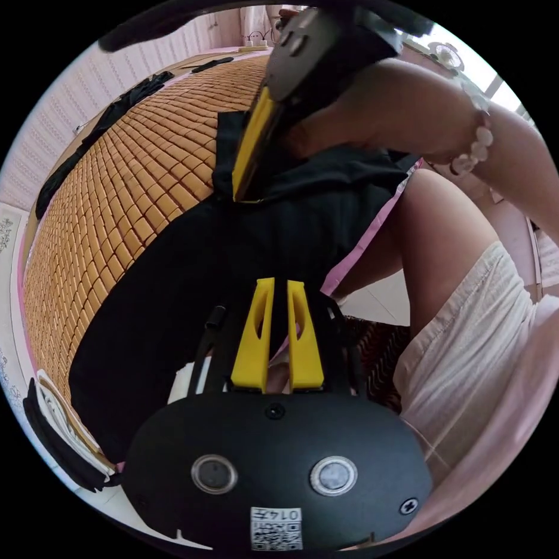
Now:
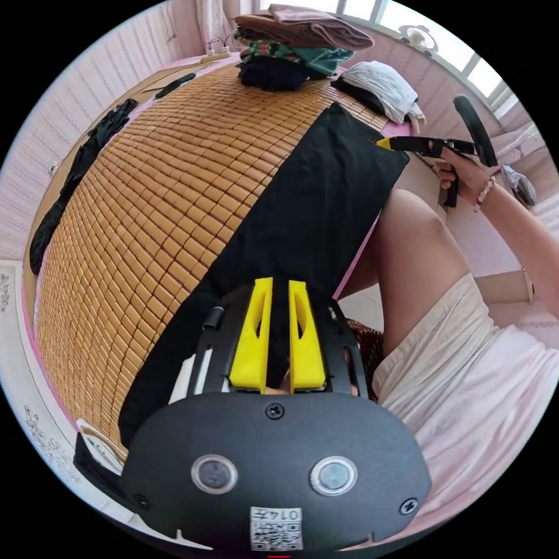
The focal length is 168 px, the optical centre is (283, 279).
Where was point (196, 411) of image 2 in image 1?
on the gripper
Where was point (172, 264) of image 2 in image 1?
[176, 185]
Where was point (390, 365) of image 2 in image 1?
[427, 339]
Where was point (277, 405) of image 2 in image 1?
on the gripper
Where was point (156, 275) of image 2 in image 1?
[154, 196]
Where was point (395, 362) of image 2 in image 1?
[434, 334]
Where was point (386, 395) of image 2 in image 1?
[423, 381]
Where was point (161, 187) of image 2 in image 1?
[185, 128]
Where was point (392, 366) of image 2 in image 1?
[429, 341]
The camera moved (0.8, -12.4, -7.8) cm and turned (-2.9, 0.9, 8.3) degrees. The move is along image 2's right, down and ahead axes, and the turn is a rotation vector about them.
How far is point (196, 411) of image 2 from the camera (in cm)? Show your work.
Same point in image 1: it moves with the camera, so can't triangulate
Estimated depth: about 4.2 cm
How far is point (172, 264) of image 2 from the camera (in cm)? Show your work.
Same point in image 1: (176, 185)
Lens distortion: too large to triangulate
Estimated depth: about 31.5 cm
